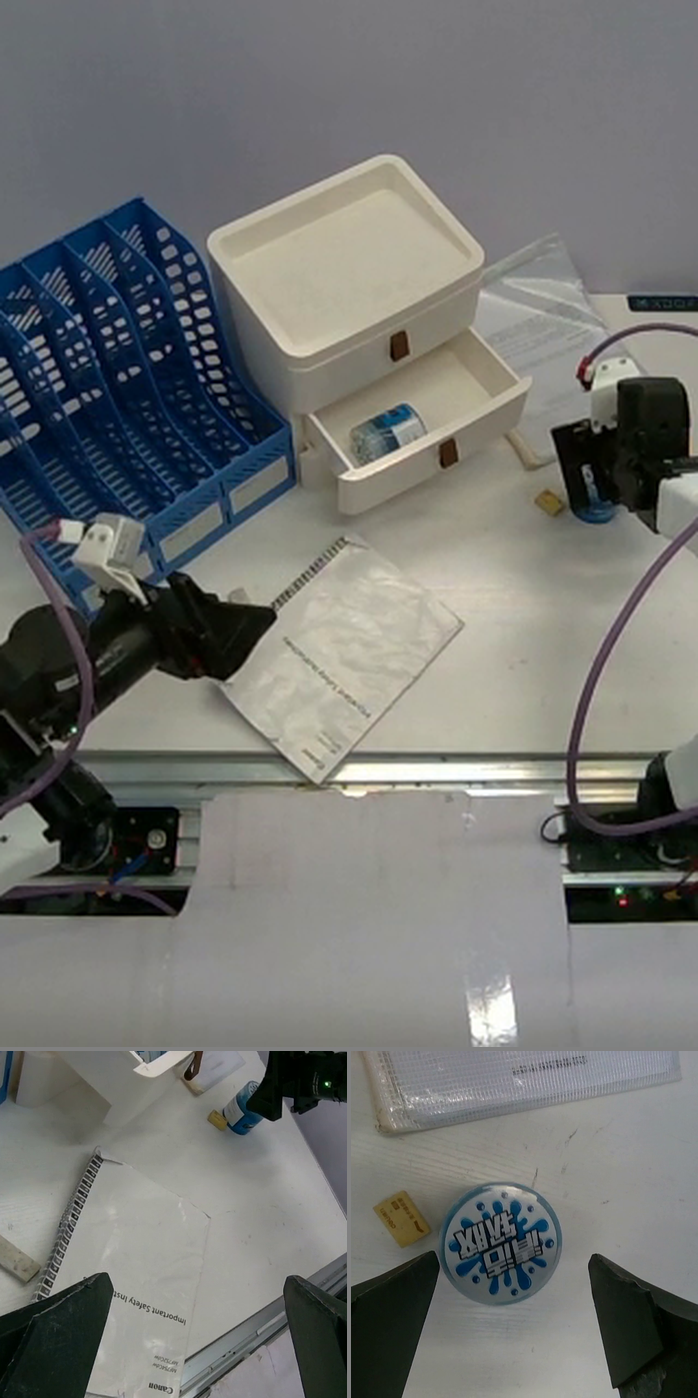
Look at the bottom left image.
How far is the spiral-bound booklet seen at column 138, row 1283 displaced sideways from the gripper fingers? Roughly is fine. Write numbers in words.
Answer:
Left by seven centimetres
how much distance between gripper fingers and the beige block seen at column 8, row 1256
Roughly is fine. Write numbers in words.
Answer:
Twenty-three centimetres
How far ahead of your fingertips is the spiral-bound booklet seen at column 138, row 1283, counting only the way the gripper faces? Roughly is fine. Write numbers in words.
Answer:
Eleven centimetres
